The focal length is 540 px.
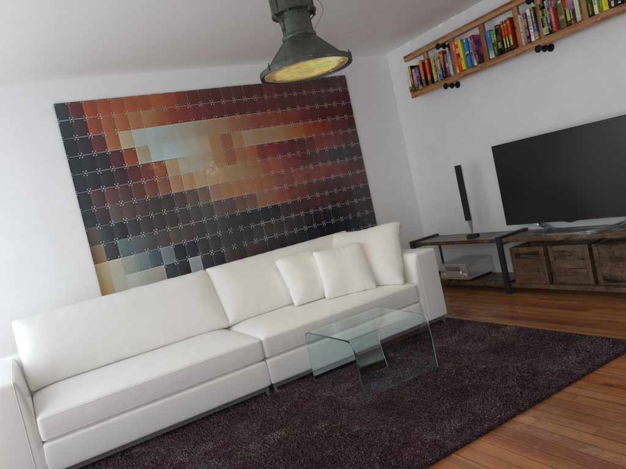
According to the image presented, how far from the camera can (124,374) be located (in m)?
3.16

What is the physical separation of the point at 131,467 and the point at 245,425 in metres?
0.62

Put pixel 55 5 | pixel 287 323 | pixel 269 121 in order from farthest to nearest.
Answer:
pixel 269 121 → pixel 287 323 → pixel 55 5

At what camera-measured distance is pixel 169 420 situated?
312cm

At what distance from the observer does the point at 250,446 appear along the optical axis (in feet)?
9.01

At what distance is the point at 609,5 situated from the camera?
142 inches

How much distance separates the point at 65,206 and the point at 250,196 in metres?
1.56

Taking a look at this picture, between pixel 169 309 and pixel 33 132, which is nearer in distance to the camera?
pixel 169 309

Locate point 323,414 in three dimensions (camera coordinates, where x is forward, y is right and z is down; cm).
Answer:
(294, 5, 98)

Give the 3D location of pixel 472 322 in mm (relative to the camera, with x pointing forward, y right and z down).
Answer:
(4021, 1186, 651)

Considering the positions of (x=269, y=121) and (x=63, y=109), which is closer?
(x=63, y=109)

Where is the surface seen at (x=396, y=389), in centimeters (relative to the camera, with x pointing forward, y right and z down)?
(307, 47, 88)

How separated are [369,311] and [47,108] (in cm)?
291

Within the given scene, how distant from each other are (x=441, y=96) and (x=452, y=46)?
0.58 meters

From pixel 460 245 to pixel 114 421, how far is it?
377cm

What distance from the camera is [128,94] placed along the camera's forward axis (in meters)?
4.50

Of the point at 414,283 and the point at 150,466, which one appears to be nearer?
the point at 150,466

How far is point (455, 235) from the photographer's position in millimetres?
5490

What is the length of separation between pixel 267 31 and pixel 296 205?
165 cm

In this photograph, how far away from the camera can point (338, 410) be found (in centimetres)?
295

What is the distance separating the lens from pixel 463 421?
2.51 m

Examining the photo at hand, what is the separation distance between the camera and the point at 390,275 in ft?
13.3

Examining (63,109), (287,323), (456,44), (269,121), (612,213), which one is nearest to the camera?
(287,323)
